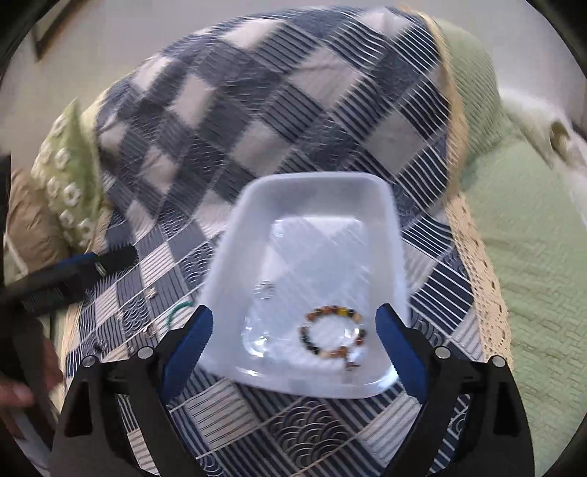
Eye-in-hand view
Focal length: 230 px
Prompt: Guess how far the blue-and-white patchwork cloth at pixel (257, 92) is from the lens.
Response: 27.3 cm

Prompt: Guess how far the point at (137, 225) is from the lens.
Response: 43.3 cm

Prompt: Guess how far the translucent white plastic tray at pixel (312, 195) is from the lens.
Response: 34.8 cm

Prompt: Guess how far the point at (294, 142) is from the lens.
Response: 31.3 cm

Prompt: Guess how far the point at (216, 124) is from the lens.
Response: 30.4 cm

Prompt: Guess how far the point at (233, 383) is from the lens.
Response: 22.9 cm

